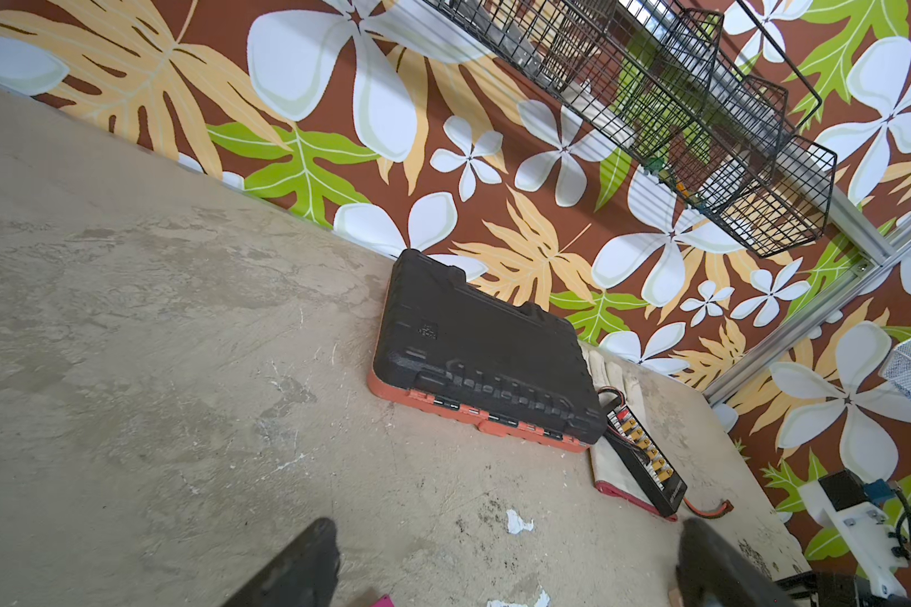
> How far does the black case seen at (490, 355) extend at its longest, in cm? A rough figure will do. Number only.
26
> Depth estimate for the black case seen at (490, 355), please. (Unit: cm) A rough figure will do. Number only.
39
